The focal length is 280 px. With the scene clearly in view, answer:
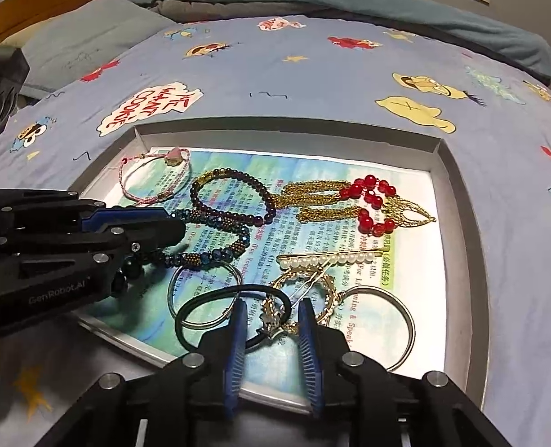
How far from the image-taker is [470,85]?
1.236 ft

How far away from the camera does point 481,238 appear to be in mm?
116

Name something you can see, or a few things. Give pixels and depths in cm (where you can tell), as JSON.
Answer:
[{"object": "grey tray", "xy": [460, 199], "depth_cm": 14.6}, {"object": "black hair tie", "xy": [206, 299]}, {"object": "gold brooch", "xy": [273, 320], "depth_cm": 13.1}, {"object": "pearl clip", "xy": [327, 258], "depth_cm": 16.1}, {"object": "wooden headboard", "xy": [26, 6]}]

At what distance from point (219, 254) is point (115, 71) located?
2.105ft

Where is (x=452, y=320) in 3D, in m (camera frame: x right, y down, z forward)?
(0.095, 0.050, 0.119)

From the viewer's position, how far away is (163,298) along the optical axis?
152 mm

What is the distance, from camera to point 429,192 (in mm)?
187

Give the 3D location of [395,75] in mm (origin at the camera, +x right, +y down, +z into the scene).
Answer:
(196, -246, 376)

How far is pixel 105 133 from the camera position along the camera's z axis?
0.31m

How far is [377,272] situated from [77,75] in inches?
32.68

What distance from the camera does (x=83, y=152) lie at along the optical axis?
29.0 cm

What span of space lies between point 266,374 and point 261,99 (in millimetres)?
301

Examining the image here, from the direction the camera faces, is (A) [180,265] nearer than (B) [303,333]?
No

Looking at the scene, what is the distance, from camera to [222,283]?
0.514 feet

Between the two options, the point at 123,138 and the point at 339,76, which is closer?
the point at 123,138

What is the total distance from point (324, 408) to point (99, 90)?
63.6 centimetres

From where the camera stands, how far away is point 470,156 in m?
0.22

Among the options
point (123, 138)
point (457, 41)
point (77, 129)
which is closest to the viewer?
point (123, 138)
